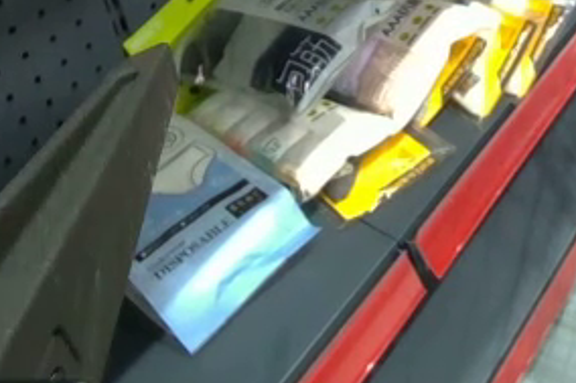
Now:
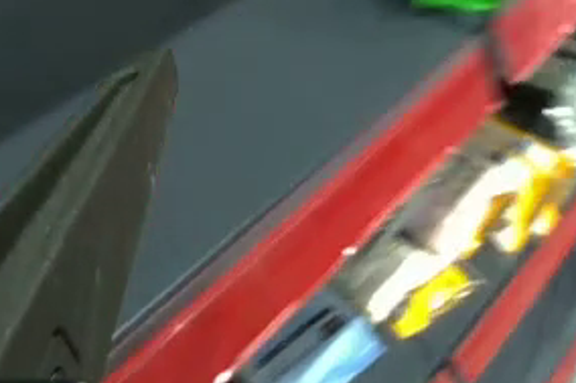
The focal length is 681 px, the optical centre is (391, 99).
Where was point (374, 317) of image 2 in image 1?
[304, 189]
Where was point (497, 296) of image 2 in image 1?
[463, 173]
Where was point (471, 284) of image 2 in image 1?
[433, 153]
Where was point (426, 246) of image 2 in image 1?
[371, 105]
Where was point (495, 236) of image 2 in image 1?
[460, 96]
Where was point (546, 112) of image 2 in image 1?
out of view
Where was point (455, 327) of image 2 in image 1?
[414, 206]
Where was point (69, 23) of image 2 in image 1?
out of view
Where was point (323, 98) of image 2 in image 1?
out of view
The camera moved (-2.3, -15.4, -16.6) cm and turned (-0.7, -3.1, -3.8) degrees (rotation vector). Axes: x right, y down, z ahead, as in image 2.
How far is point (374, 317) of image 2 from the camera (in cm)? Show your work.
In image 1: (304, 189)
Lens distortion: small
Corrected for the turn = (304, 189) rotated by (0.7, 3.1, 3.8) degrees = (336, 175)
Parallax in y = 175 - 317 = -142 px
Pixels from centre = 175 - 99 = 76 px
Depth = (focal length * move down - pixels from centre * move ahead) / parallax = (681 * (-15.4) - 76 * (-16.6)) / (-142) = (-10487.4 - (-1261.6)) / (-142) = -9225.8 / (-142) = 65.0 cm
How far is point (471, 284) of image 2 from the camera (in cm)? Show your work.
In image 1: (433, 153)
Lens distortion: small
Corrected for the turn = (433, 153) rotated by (0.7, 3.1, 3.8) degrees = (467, 149)
Parallax in y = 149 - 284 = -135 px
Pixels from centre = 149 - 99 = 50 px
Depth = (focal length * move down - pixels from centre * move ahead) / parallax = (681 * (-15.4) - 50 * (-16.6)) / (-135) = (-10487.4 - (-830)) / (-135) = -9657.4 / (-135) = 71.5 cm
